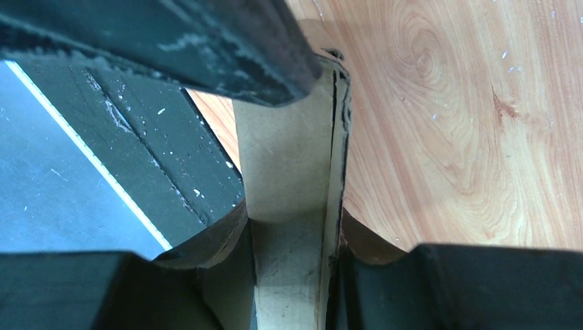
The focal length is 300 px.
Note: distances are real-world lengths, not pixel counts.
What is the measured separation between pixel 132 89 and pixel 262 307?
0.676 ft

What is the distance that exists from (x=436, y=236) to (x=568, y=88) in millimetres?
141

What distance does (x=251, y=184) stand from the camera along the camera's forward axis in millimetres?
98

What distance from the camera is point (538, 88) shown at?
19.0 centimetres

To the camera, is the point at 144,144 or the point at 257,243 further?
the point at 144,144

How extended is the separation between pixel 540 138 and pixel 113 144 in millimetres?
340

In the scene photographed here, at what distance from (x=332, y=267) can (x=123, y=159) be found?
0.246 meters

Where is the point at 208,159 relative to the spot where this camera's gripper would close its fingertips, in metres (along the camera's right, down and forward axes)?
(-0.064, -0.022, 0.110)

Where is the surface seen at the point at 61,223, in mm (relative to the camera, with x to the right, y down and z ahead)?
(-257, 67, 330)

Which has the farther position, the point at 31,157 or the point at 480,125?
the point at 31,157

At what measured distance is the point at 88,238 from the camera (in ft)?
1.100

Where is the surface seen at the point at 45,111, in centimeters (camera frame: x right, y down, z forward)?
(-21.8, -4.7, 26.3)

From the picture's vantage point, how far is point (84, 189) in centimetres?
29.9

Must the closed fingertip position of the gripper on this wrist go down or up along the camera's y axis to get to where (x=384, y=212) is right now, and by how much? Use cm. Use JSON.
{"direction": "down", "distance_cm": 2.4}

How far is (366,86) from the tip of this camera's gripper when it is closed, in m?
0.112

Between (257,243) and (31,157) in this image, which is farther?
(31,157)

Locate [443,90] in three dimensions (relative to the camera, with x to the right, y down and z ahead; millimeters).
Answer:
(106, -50, 201)

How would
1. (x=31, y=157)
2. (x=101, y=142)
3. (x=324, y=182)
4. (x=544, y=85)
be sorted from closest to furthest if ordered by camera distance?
(x=324, y=182)
(x=544, y=85)
(x=101, y=142)
(x=31, y=157)

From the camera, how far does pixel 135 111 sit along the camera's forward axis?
0.249 meters

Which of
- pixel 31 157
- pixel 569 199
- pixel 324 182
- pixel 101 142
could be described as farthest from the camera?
pixel 31 157

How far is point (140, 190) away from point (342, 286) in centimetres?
26.2

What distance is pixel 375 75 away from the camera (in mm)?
204

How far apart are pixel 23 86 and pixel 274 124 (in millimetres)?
286

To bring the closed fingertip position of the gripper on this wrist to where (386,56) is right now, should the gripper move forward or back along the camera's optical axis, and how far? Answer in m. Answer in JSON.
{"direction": "forward", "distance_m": 0.048}

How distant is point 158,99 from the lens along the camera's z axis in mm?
241

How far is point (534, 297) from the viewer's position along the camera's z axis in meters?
0.030

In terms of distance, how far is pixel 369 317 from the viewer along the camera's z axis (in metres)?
0.061
